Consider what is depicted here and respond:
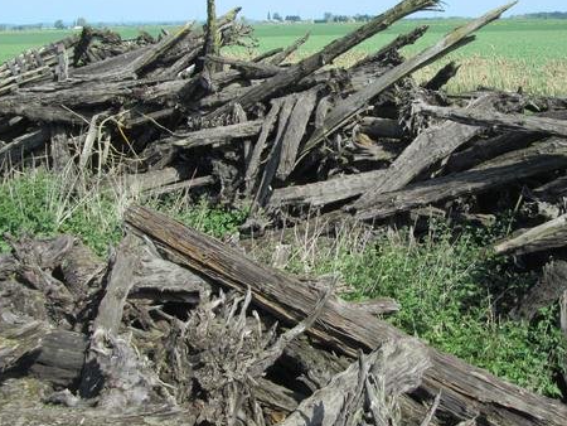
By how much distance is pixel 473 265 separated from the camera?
20.3ft

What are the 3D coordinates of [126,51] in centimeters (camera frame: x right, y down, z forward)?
(-237, -245, 1200)

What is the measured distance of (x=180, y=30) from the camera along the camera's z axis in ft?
35.3

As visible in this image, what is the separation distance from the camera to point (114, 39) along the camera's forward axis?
481 inches

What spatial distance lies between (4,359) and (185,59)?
699 centimetres

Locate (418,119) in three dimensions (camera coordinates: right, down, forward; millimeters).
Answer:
(1364, -945, 7820)

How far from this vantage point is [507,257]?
5985mm

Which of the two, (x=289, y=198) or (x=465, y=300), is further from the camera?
(x=289, y=198)

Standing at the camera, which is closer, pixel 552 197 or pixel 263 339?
pixel 263 339

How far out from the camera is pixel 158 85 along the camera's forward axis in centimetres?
978

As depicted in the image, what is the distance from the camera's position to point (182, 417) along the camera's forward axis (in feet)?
13.1

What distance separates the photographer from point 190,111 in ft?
30.7

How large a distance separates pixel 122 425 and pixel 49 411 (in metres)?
0.37

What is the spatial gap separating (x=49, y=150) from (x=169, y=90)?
1.76 metres

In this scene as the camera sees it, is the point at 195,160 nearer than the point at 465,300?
No

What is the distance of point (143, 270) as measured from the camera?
17.1 feet

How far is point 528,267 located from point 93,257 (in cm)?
328

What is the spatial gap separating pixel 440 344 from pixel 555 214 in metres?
1.43

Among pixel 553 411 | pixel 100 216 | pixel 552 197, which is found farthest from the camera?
pixel 100 216

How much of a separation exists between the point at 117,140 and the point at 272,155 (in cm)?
255

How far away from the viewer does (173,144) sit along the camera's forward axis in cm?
883

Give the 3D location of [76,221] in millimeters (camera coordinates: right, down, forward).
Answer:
(-1970, 73, 7691)

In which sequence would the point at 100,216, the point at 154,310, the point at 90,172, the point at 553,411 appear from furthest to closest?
the point at 90,172 > the point at 100,216 > the point at 154,310 > the point at 553,411
